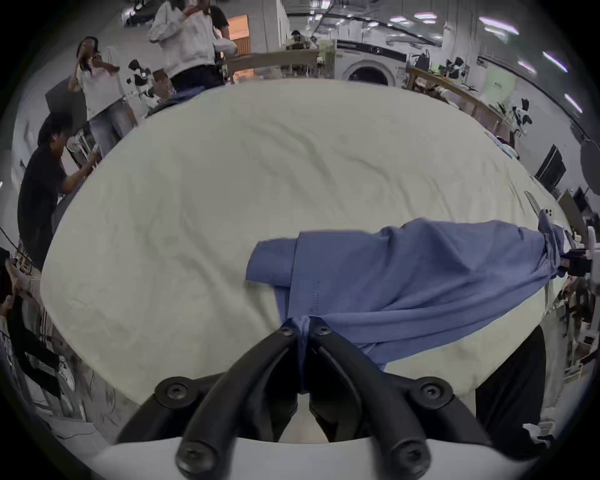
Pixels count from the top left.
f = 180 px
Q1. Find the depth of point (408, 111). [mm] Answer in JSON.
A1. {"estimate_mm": 401}

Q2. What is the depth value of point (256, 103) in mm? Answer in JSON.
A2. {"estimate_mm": 378}

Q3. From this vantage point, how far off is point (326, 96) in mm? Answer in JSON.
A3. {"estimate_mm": 412}

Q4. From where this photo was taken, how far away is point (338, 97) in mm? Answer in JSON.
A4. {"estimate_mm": 412}

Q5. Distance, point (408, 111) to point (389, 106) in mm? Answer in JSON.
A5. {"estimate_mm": 74}

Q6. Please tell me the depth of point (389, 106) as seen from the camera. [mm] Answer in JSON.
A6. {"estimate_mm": 402}

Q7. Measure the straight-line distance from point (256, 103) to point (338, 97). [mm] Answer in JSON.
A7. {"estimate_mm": 240}

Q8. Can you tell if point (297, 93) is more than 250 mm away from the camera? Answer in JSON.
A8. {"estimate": true}

